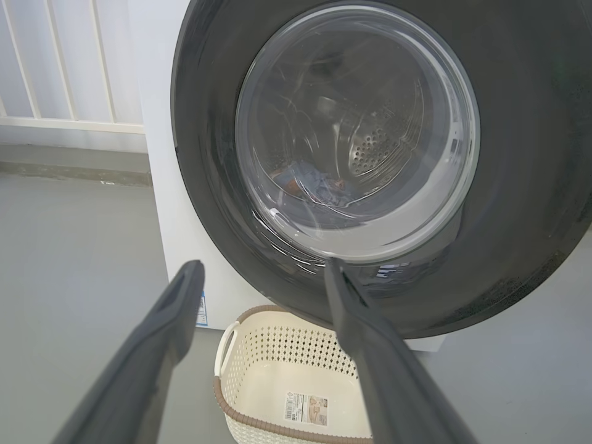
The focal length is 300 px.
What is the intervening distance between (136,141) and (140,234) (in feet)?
1.703

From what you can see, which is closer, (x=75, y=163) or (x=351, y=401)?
(x=351, y=401)

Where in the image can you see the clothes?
[314, 185]

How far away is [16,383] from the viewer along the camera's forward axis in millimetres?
497

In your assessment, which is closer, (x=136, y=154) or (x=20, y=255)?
(x=20, y=255)

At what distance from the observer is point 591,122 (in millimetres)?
220

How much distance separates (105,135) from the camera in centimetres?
120.5

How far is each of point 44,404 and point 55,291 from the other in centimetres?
30.4

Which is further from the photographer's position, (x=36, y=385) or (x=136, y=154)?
(x=136, y=154)

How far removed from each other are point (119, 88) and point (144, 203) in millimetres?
434

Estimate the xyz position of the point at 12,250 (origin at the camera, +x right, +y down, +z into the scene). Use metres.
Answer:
(-0.837, 0.085, 0.803)

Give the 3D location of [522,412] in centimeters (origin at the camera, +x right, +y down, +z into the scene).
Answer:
(41.4, 34.9, 56.6)

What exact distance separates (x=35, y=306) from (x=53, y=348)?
15.3 centimetres

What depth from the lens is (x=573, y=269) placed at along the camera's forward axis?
1.022m

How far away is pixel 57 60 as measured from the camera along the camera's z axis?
98.2 cm

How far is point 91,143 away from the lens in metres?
1.218

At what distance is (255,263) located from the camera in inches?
18.20

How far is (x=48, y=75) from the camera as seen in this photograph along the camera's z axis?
102.0 centimetres
